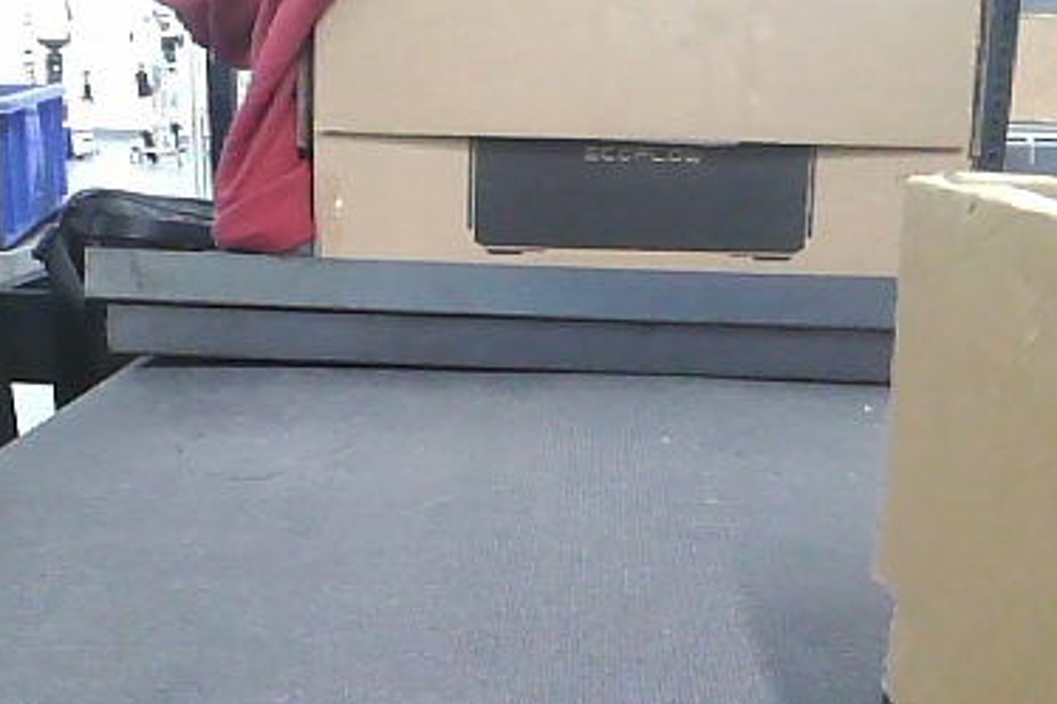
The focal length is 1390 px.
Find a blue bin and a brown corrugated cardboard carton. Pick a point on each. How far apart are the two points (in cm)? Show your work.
Blue bin: pixel (35, 131), depth ≈ 158.0 cm
Brown corrugated cardboard carton: pixel (524, 103), depth ≈ 96.1 cm
Offset in the image plane ≈ 54.8 cm
Depth offset = 158.0 - 96.1 = 61.9 cm
Straight-line distance = √(offset in the image plane² + depth offset²) = √(54.8² + 61.9²) = 82.7 cm
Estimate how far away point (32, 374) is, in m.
1.383
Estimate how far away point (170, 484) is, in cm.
73.7
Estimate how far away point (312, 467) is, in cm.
76.8
